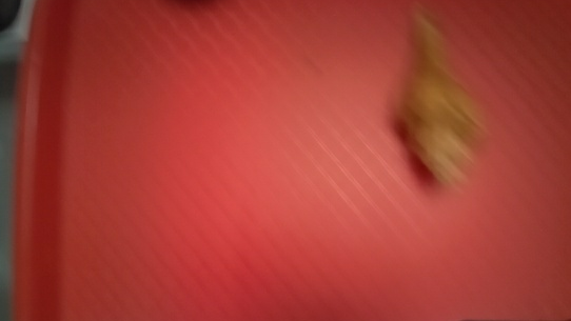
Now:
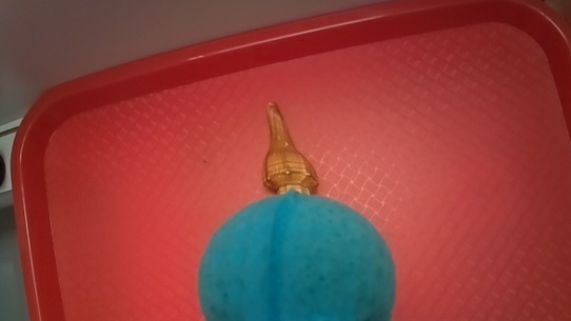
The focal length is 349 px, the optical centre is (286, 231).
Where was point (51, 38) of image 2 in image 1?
out of view
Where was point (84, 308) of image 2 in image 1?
[92, 227]
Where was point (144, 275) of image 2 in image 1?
[189, 201]
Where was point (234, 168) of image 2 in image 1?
[352, 86]
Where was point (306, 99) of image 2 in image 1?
[472, 20]
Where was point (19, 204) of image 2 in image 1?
[31, 60]
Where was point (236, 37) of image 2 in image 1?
out of view
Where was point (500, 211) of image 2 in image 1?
out of view
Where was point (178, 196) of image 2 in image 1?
[263, 103]
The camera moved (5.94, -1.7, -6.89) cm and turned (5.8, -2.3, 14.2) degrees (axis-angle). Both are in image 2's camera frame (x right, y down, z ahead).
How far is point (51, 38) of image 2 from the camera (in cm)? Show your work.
Same point in image 1: out of view, so can't triangulate
Depth by eye ≈ 20.4 cm
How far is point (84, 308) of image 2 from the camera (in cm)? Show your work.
Same point in image 1: (92, 227)
Lens distortion: too large to triangulate
Depth by eye ≈ 25.2 cm
